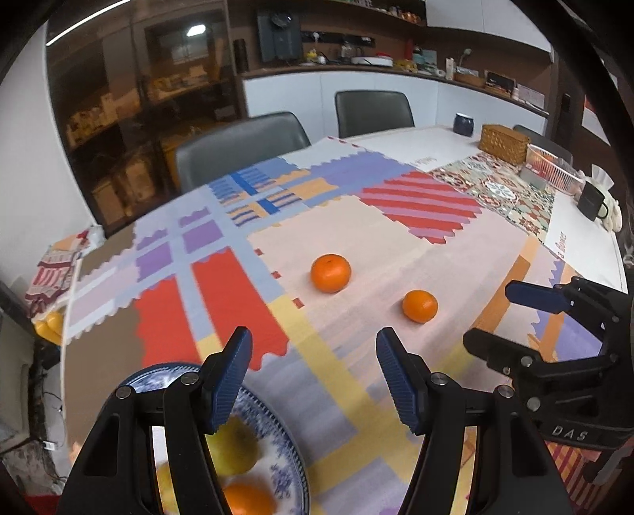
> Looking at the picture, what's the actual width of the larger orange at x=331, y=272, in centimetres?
around 4.0 centimetres
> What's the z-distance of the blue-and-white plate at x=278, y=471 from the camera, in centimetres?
around 12.8 centimetres
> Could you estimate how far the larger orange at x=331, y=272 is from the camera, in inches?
around 9.2 inches
